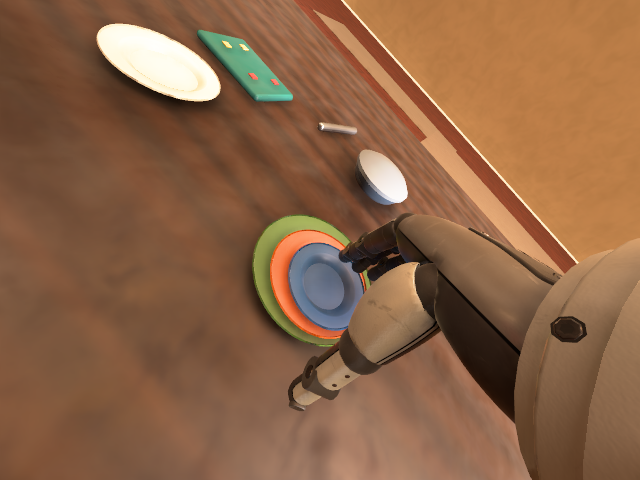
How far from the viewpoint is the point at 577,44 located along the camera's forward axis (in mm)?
4912

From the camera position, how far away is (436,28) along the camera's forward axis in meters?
5.939

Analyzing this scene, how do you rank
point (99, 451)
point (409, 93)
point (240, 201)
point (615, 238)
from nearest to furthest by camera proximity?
point (99, 451) → point (240, 201) → point (409, 93) → point (615, 238)

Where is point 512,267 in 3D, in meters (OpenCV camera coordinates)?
(0.048, 0.007, 0.056)

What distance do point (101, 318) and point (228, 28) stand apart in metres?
0.444

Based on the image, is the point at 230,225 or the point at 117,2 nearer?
the point at 230,225

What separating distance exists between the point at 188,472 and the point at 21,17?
34.4 centimetres

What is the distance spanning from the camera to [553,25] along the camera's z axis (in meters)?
4.962

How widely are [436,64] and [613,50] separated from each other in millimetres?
3403

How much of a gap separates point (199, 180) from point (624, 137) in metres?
8.903

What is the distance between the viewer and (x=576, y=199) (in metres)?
6.028

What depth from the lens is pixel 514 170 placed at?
6422 millimetres

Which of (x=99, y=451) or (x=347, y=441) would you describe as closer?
(x=99, y=451)

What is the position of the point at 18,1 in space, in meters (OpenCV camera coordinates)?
(-0.246, -0.194, 0.184)

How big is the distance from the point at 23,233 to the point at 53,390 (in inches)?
3.26

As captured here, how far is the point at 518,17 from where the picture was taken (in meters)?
5.161

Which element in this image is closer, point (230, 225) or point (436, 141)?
point (230, 225)

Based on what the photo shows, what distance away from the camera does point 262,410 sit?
139mm

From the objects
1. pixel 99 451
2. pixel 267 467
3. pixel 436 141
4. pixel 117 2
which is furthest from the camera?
pixel 436 141

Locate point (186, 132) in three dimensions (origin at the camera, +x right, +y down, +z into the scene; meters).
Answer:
(-0.125, -0.101, 0.212)

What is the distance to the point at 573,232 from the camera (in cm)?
636.6

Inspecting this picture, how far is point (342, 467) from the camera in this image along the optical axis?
148mm

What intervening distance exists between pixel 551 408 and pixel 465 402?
0.918ft
